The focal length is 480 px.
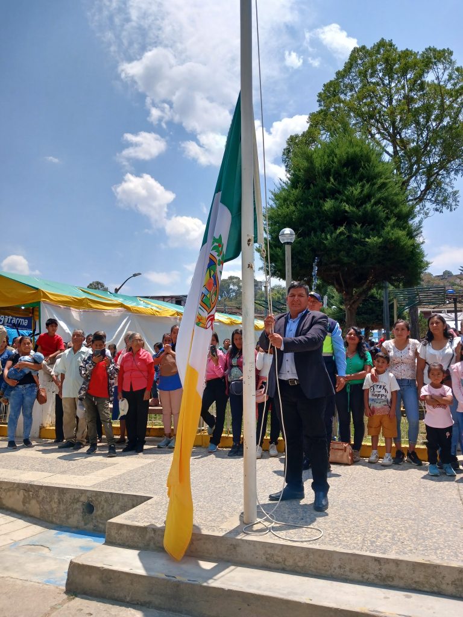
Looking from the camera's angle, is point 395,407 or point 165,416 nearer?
point 395,407

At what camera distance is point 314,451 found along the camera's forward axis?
14.6 ft

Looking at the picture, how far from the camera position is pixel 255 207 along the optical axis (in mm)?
4355

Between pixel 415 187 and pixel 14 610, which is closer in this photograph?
pixel 14 610

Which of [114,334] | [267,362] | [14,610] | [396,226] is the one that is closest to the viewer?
[14,610]

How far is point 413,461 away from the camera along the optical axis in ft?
20.8

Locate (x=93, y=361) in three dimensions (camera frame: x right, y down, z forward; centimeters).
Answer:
(-234, 91, 816)

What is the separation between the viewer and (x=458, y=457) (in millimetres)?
6641

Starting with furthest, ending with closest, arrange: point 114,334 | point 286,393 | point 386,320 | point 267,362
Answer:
point 386,320 → point 114,334 → point 267,362 → point 286,393

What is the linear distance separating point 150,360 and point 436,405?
4469mm

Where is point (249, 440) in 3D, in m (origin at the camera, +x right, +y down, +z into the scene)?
(0.15, 1.07, 3.88)

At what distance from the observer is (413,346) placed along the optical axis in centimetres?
660

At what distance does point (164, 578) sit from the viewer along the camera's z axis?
3.38 meters

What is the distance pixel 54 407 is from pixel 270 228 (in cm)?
1173

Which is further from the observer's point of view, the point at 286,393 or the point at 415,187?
the point at 415,187

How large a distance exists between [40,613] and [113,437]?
474 centimetres

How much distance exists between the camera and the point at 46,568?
4.15 m

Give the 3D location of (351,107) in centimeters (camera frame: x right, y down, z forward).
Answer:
(590, -991, 2362)

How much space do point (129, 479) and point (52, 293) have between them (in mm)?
7486

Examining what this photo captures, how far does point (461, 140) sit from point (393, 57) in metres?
5.19

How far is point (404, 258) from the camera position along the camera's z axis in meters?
17.6

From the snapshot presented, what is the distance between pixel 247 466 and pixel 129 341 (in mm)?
4680

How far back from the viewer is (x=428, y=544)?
3.50 m
